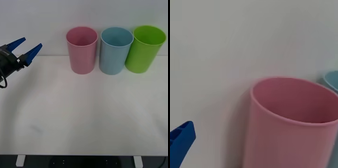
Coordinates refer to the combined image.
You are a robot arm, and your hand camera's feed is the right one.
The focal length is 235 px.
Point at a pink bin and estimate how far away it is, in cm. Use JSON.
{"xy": [292, 148], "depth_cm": 34.4}
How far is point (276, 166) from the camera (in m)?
0.36
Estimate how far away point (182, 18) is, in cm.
33.4
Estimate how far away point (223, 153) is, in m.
0.46
